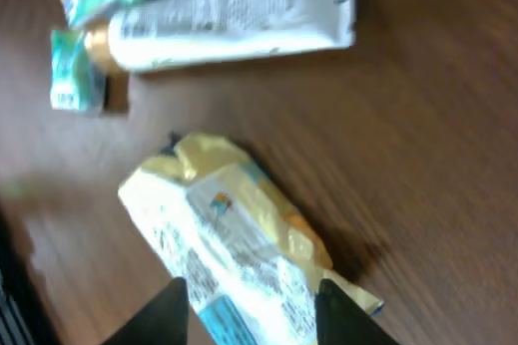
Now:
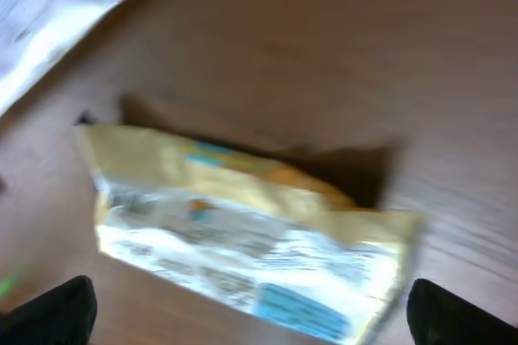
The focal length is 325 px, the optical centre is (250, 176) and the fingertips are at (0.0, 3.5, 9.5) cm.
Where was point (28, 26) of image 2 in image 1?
[271, 25]
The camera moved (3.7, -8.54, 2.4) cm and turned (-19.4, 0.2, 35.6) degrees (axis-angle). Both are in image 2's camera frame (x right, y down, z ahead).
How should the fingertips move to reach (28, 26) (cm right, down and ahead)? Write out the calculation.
In image 1: (271, 25)
Lens distortion: small
Corrected for the turn = (271, 25) rotated by (19.4, -0.2, -35.6) degrees = (120, -111)
Disparity in y = -111 − 26 = -137 px
Pixels from centre = -111 − 176 = -287 px
Depth = (focal length × move down − pixels from centre × move ahead) ÷ disparity = (325 × (-8.54) − (-287) × 2.4) ÷ (-137) = (-2775.5 − (-688.8)) ÷ (-137) = -2086.7 ÷ (-137) = 15.2 cm
Right of the camera ≈ -10.5 cm
Down from the camera ≈ -7.2 cm
From the fingertips = (right, down, depth) − fingertips = (-10.5, -7.2, 15.2) − (0.0, 3.5, 9.5) = (-10.5, -10.7, 5.7) cm
If I closed now, would that point be between the fingertips? no
